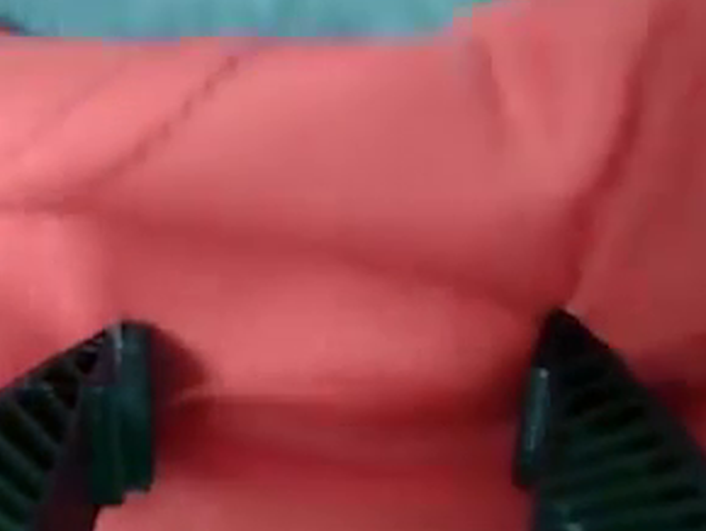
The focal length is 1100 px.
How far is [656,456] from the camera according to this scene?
0.108m

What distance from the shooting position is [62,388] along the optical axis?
0.378 ft

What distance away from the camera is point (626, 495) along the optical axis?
4.05 inches

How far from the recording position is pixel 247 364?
13.3 cm

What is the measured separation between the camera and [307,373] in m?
0.132

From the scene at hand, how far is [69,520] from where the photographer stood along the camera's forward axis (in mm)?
109

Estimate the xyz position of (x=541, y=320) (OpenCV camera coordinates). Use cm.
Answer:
(2.1, 0.6, 12.9)

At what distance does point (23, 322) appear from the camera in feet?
0.427

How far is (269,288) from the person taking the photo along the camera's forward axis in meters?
0.127

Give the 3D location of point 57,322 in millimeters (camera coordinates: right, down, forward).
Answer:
(-35, 7, 130)

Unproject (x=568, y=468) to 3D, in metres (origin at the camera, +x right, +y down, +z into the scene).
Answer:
(0.019, 0.018, 0.106)

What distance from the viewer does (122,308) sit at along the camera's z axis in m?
0.129
